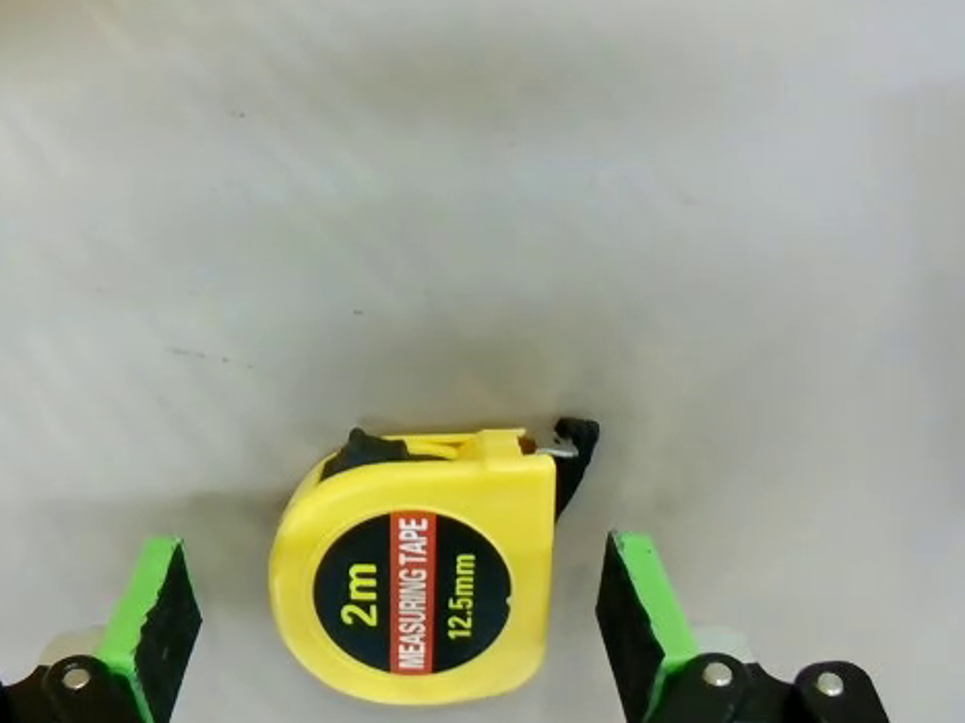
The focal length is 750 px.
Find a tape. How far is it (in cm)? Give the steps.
Position in the image: (416, 564)
Edge pixels: (270, 570), (551, 559)
Apparent size = sqrt((551 - 270)**2 + (570 - 559)**2) = 281 px
True size ~ 5.6 cm
Depth = focal length * true size / apparent size = 750 * 5.6 / 281 = 14.9 cm
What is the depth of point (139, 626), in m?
0.103
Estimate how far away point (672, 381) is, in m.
0.156
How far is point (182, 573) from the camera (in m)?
0.128
